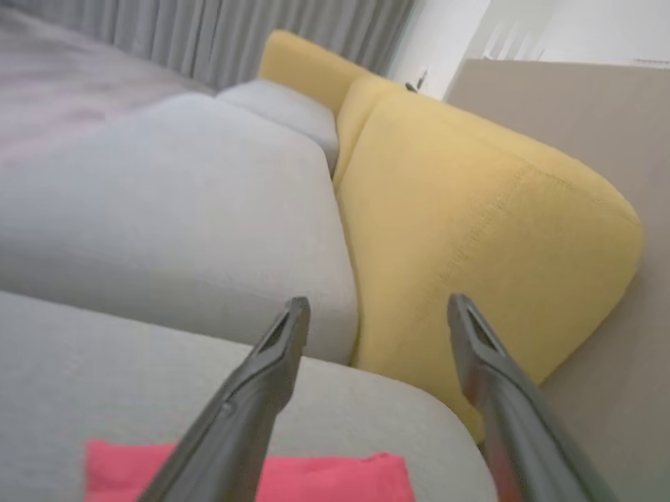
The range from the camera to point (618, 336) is 45 centimeters.
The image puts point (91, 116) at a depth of 168 centimeters.
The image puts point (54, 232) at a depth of 46 centimeters.
